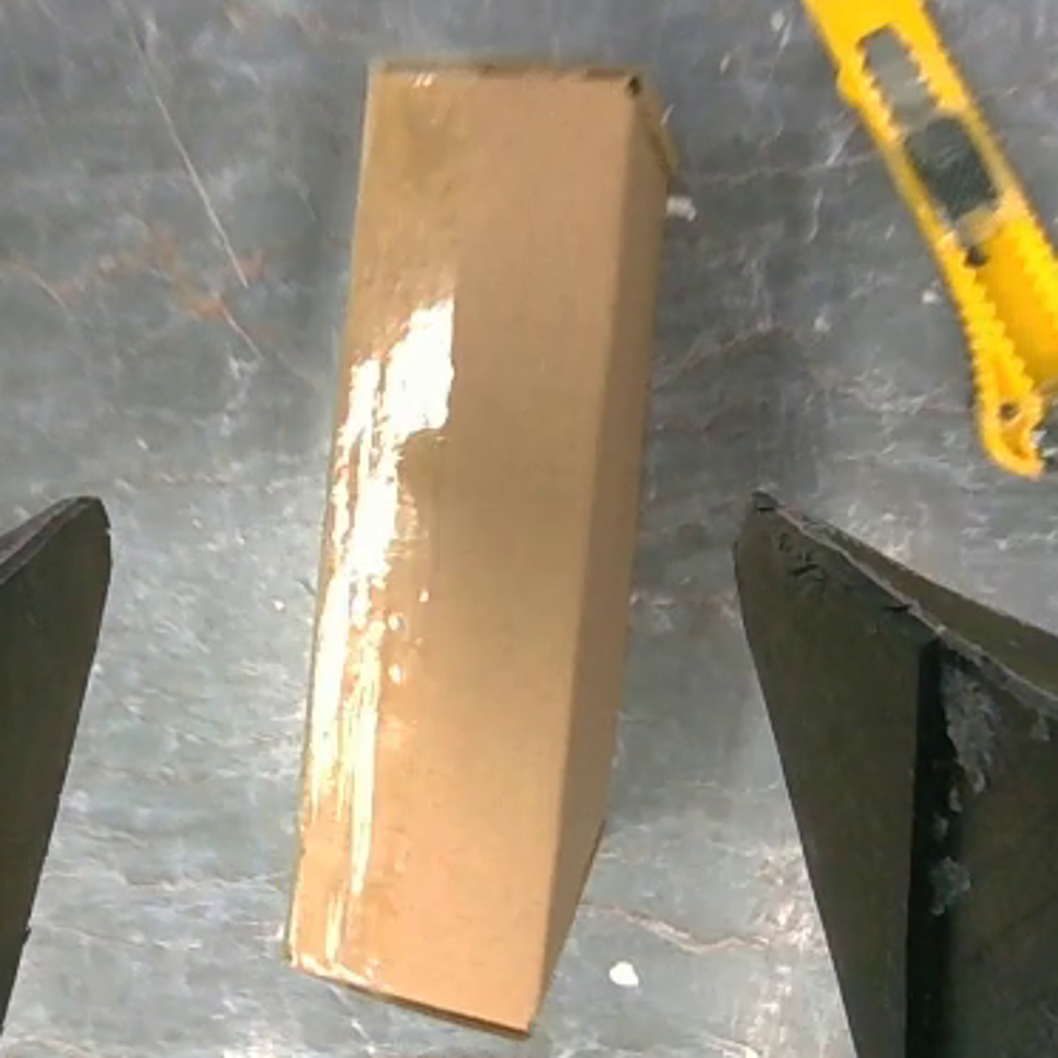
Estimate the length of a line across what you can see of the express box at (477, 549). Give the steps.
Physical span ≈ 17.7 cm
Endpoints: (433, 1007), (524, 67)
Apparent span = sqrt((524 - 433)^2 + (1007 - 67)^2) = 944 px
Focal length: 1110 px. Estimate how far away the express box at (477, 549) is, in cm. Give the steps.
Depth = focal length * physical span / apparent span = 1110 * 17.7 / 944 = 20.8 cm
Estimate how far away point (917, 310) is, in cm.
26.9
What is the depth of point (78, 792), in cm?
33.7
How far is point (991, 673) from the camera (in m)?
0.089
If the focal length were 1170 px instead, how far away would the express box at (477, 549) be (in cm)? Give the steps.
Depth = focal length * physical span / apparent span = 1170 * 17.7 / 944 = 21.9 cm
